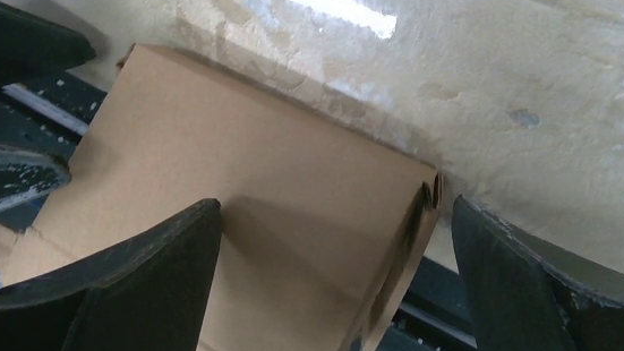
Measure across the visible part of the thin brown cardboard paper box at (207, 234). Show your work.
Real size ≈ 13.6 cm
Edge pixels: (72, 158), (382, 332)
Size in the image = √((382 - 72)² + (332 - 158)²) = 355 px
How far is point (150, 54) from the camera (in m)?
0.17
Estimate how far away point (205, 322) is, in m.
0.15
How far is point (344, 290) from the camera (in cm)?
14.4
